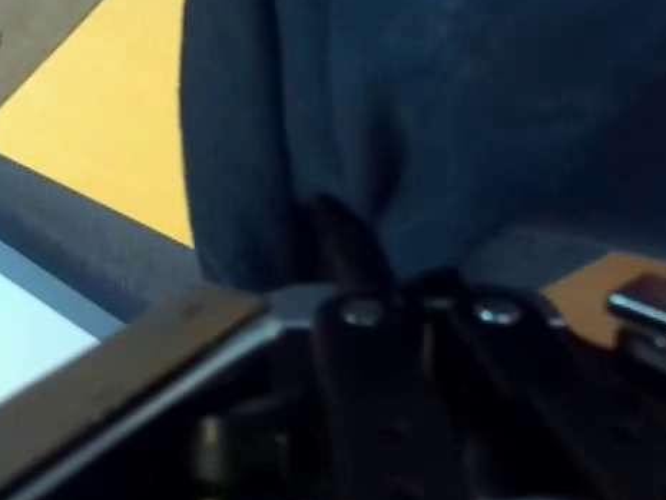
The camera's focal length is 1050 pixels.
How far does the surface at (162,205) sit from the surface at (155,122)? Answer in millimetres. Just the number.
145
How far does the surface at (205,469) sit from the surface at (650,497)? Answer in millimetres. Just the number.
47
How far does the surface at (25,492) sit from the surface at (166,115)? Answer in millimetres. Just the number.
1152
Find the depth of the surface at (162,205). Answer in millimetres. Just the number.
1344
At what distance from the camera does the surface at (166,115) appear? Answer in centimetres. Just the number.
121.9
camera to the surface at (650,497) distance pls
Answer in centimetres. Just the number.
9.3
